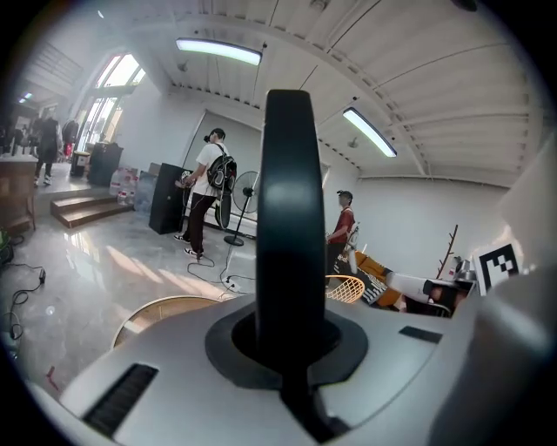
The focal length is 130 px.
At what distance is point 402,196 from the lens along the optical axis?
2.30 metres

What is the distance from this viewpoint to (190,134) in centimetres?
232.4

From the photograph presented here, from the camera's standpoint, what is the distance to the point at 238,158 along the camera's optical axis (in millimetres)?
2826

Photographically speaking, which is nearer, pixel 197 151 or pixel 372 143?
pixel 372 143

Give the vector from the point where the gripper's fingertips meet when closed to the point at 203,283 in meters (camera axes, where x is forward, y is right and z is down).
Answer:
(1.061, -0.805, 0.561)

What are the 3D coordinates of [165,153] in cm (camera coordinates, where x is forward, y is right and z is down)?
(223.7, -264.3, -161.2)

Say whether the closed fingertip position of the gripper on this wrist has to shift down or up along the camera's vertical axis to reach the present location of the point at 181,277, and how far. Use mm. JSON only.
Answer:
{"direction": "down", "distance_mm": 495}

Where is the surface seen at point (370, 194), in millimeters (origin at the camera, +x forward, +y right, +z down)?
(3107, 2403, -785)

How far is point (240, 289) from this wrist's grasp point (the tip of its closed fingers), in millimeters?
1449

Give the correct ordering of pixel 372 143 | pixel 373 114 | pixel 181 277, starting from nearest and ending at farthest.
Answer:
pixel 181 277 < pixel 373 114 < pixel 372 143

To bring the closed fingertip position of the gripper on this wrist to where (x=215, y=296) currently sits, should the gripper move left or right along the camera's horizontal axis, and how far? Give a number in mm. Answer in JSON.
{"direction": "left", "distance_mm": 629}

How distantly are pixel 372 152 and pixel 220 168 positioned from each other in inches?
120.53

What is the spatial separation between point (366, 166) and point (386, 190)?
883mm

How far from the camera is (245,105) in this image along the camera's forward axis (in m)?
2.36

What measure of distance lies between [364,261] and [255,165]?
3341mm

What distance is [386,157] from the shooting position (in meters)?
2.24

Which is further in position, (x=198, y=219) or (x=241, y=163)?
(x=241, y=163)

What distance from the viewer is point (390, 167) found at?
2511 millimetres

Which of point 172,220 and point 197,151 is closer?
point 172,220

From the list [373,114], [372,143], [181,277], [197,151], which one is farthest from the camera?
[197,151]

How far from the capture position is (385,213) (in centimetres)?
263.2

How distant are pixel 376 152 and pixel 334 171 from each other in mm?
1246

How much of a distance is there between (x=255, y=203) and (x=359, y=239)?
8.844 ft

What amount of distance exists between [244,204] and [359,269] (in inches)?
103.40

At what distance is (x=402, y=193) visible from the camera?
7.604 ft

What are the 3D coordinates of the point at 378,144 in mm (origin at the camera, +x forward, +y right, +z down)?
(1620, 1542, -1267)

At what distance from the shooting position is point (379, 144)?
63.19 inches
